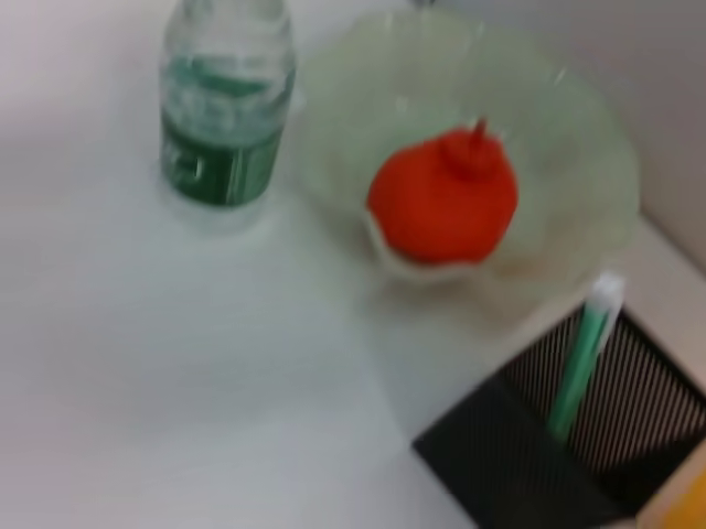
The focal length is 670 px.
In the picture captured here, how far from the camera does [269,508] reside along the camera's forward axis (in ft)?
1.02

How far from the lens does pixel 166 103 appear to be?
0.994 feet

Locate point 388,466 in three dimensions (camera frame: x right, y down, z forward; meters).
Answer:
(0.014, 0.101, 0.336)

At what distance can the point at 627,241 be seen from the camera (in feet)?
1.30

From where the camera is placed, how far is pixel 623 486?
0.28 meters

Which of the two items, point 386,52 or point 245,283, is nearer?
point 245,283

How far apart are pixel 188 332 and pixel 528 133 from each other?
0.871 feet

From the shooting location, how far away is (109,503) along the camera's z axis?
11.68 inches

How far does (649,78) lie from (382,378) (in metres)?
0.26

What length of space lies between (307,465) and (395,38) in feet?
0.89

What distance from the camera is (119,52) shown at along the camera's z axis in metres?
0.43

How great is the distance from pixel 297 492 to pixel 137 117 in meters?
0.24

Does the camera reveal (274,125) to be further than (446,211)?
No

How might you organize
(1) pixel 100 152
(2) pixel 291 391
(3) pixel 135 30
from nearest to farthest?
1. (2) pixel 291 391
2. (1) pixel 100 152
3. (3) pixel 135 30

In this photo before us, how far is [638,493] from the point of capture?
257 mm

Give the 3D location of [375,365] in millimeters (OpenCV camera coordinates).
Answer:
(8, 54, 362)

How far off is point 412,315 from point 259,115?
14.8cm

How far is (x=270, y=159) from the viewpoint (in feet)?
1.11

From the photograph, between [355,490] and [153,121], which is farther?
[153,121]

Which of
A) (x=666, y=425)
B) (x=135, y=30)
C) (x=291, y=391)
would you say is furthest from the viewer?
(x=135, y=30)

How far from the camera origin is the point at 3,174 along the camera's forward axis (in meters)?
0.36

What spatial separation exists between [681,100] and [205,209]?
302 mm

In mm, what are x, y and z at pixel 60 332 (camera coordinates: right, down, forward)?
(-147, 32, 329)
